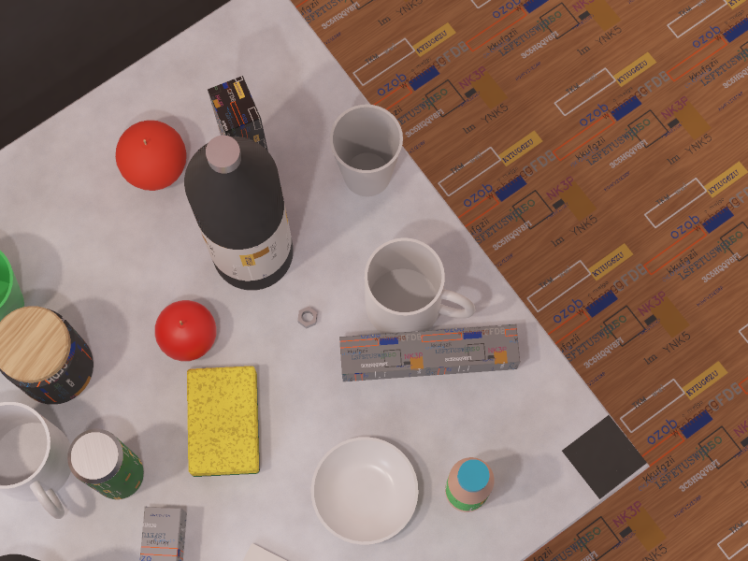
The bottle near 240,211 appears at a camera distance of 1.33 metres.
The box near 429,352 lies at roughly 1.51 metres from the camera.
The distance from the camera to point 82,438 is 1.39 metres.
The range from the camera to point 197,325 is 1.50 metres.
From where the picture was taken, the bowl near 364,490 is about 1.50 metres away.
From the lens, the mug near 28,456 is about 1.51 metres away.
